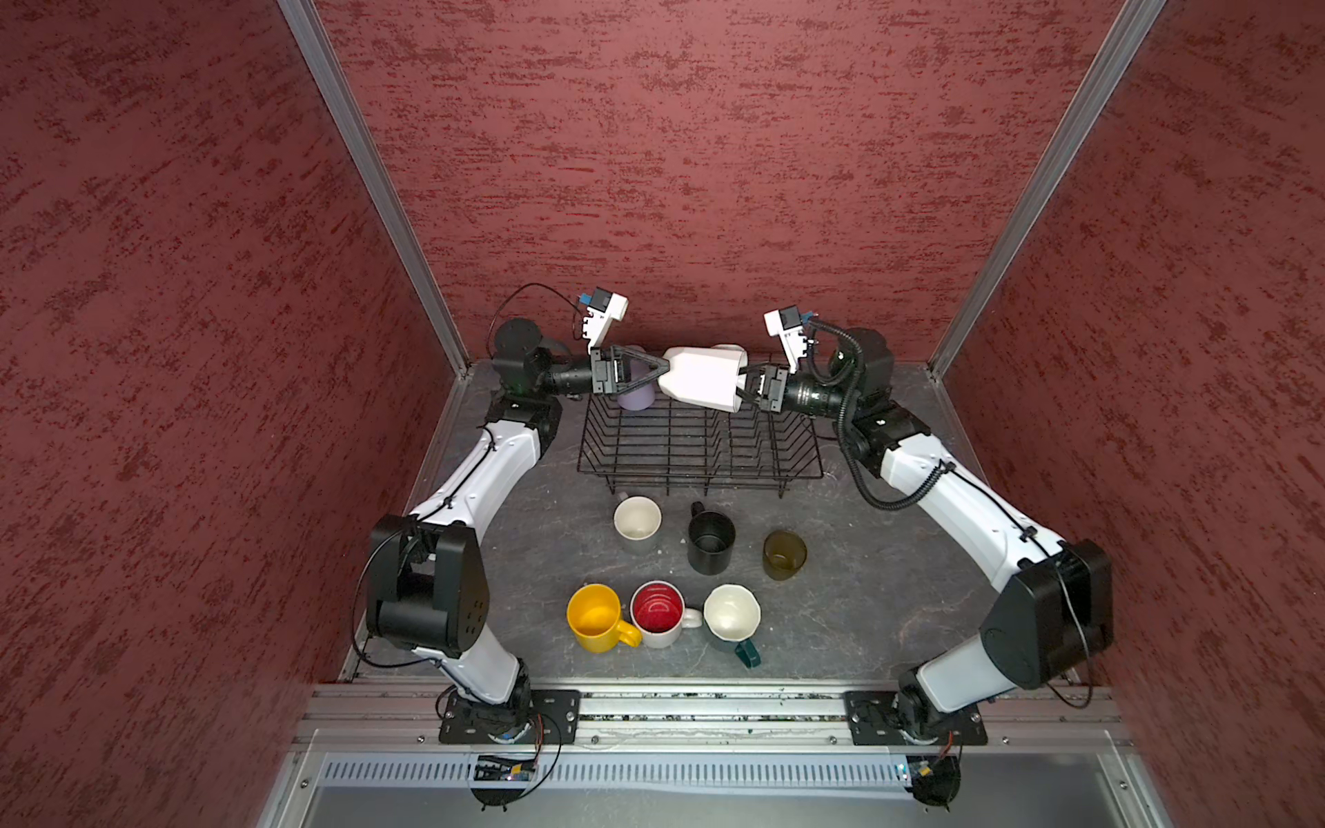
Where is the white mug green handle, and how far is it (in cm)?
(733, 610), 82.6 cm
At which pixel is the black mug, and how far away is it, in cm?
(711, 535), 90.9 cm
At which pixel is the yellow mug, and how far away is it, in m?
(594, 611), 0.838 m
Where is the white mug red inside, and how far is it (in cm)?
(659, 610), 85.2 cm
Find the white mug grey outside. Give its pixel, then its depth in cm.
(635, 517), 90.2 cm
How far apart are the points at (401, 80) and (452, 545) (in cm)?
77.2
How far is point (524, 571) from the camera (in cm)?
90.3
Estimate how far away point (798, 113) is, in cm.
82.5
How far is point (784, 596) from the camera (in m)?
0.88
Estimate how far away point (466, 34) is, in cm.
74.9
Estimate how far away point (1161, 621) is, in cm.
69.5
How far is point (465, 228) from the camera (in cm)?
99.4
